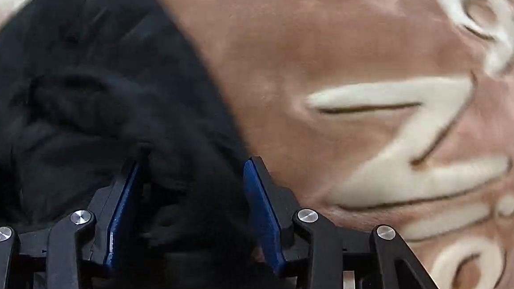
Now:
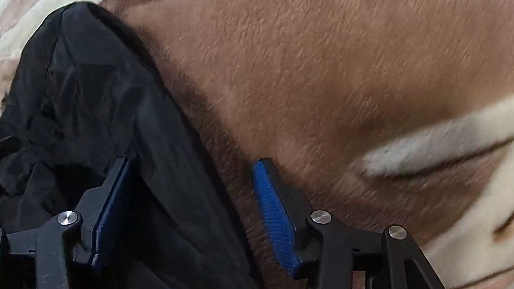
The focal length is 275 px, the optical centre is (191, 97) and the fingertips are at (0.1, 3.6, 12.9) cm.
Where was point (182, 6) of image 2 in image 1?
out of view
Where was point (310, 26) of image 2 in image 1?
[282, 13]
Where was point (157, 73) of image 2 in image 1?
[169, 24]
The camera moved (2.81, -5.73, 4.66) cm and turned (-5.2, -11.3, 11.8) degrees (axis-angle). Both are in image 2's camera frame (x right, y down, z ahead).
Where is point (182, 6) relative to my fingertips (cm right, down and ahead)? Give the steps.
In image 1: out of view, so can't triangulate
Estimated depth ≈ 15.9 cm
Right of the camera = (x − centre x) × depth / focal length = (182 − 191) × 15.9 / 275 = -0.5 cm
Down from the camera = (y − centre y) × depth / focal length = (6 − 97) × 15.9 / 275 = -5.3 cm
From the fingertips = (right, down, depth) − fingertips = (-0.5, -5.3, 15.9) − (0.1, 3.6, 12.9) = (-0.6, -8.9, 3.0) cm
Would closing now pinch that exact spot? no
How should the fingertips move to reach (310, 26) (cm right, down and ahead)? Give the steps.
In image 1: (282, 13)
Lens distortion: too large to triangulate
Estimated depth ≈ 11.3 cm
Right of the camera ≈ 5.4 cm
Down from the camera ≈ -3.2 cm
From the fingertips = (right, down, depth) − fingertips = (5.4, -3.2, 11.3) − (0.1, 3.6, 12.9) = (5.3, -6.8, -1.6) cm
Would closing now pinch that exact spot? no
